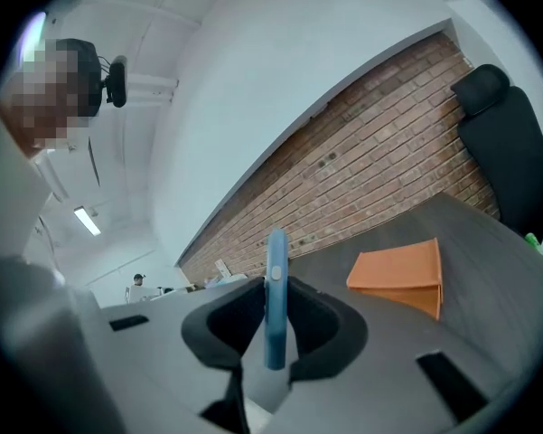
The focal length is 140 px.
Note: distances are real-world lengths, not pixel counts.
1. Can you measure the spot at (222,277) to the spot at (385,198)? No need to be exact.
2001 mm
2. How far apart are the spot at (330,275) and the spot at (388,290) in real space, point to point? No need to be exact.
281 mm
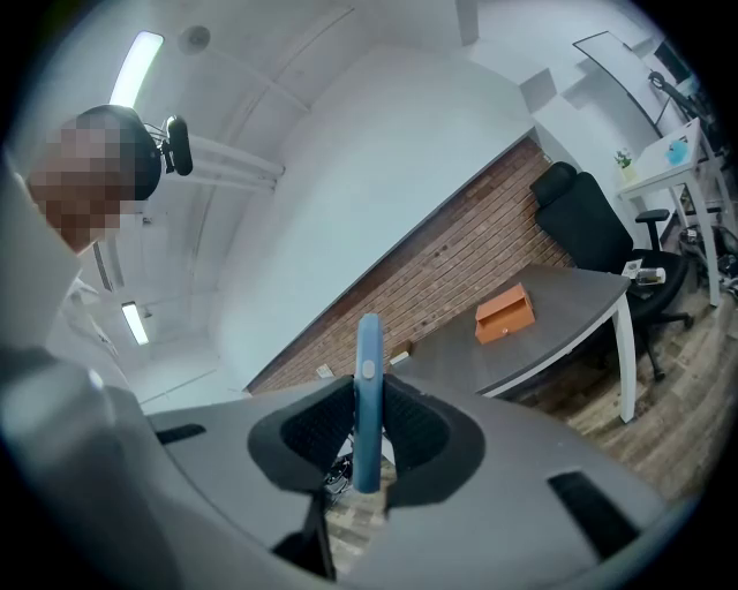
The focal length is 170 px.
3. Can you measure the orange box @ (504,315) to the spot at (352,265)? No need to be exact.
1001 mm
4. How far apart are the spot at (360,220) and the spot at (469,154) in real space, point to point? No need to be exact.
845 mm
